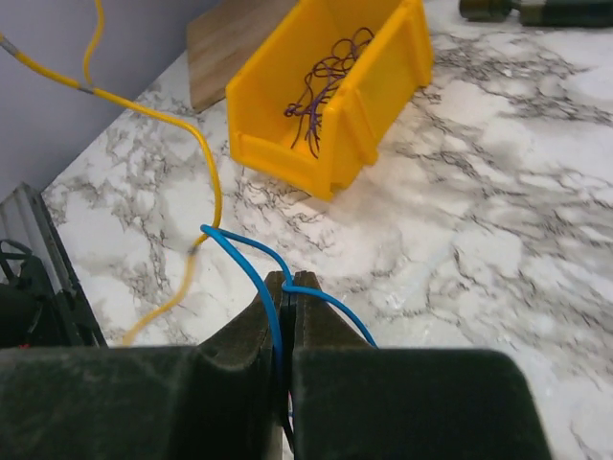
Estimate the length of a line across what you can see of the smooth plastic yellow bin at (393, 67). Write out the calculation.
Real size ≈ 13.0 cm
Opposite edges: (267, 39), (391, 123)
Size in pixels = sqrt((391 - 267)^2 + (123 - 39)^2) = 150 px
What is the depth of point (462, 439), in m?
0.03
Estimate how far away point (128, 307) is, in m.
0.35
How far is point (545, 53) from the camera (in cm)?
29.5
